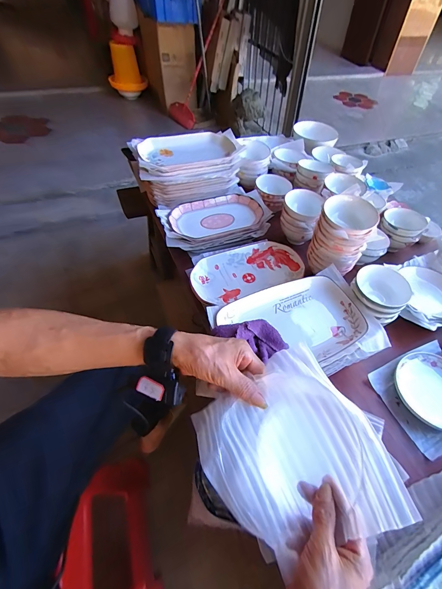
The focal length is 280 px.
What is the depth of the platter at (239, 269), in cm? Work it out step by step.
Edge pixels: (192, 289), (296, 252)
Real size ≈ 30.7 cm
Apparent size = √((296 − 192)² + (289 − 252)²) = 110 px
Depth = focal length × real size ÷ apparent size = 280 × 30.7 ÷ 110 = 78.1 cm
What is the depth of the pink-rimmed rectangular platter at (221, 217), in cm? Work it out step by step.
Edge pixels: (170, 225), (262, 208)
Real size ≈ 28.4 cm
Apparent size = √((262 − 170)² + (225 − 208)²) = 94 px
Depth = focal length × real size ÷ apparent size = 280 × 28.4 ÷ 94 = 84.6 cm
